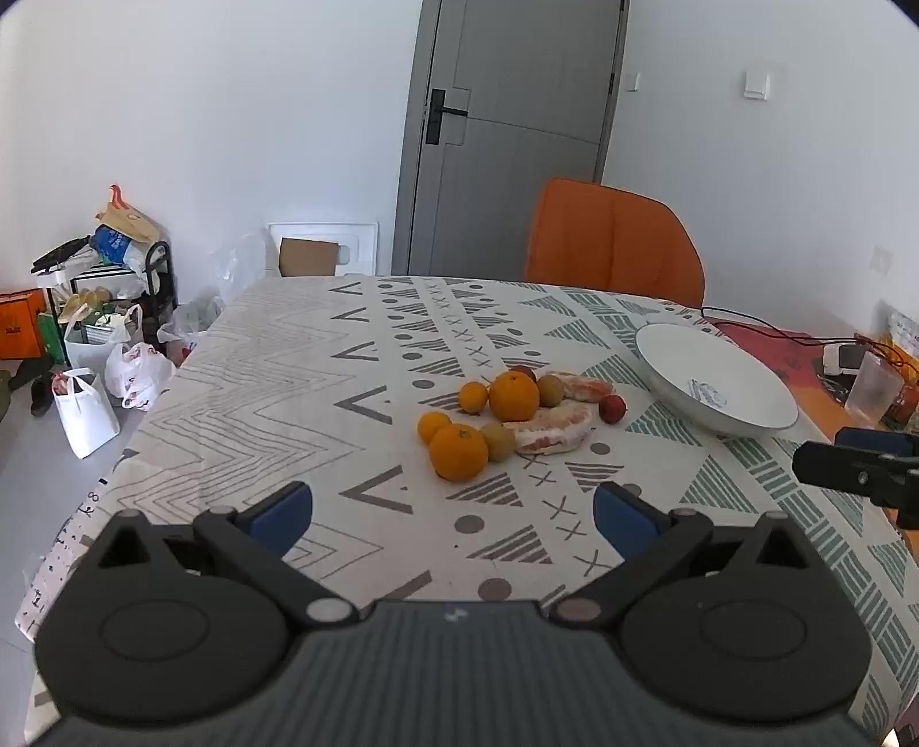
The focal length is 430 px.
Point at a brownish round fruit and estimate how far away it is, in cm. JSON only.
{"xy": [499, 436], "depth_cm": 28.8}
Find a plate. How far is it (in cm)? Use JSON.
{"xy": [703, 374], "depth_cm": 43.7}
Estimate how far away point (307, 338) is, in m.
0.406
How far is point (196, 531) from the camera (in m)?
0.077
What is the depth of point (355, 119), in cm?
137.7
